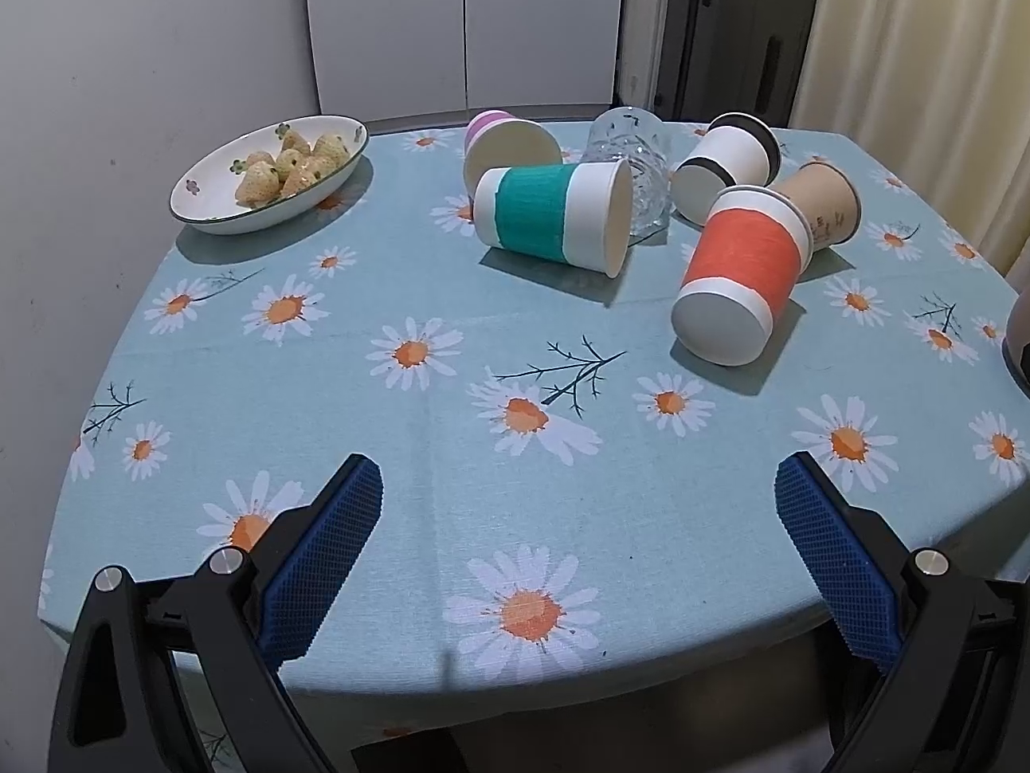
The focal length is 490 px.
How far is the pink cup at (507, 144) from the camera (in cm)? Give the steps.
Actual size ≈ 6.4 cm
Endpoints: (463, 167), (542, 127)
Size in the image = sqrt((542 - 463)^2 + (167 - 127)^2) = 89 px
Depth = focal length * actual size / size in the image = 490 * 6.4 / 89 = 35.2 cm
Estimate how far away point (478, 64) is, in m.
1.42
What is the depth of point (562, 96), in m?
1.56
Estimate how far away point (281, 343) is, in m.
0.26
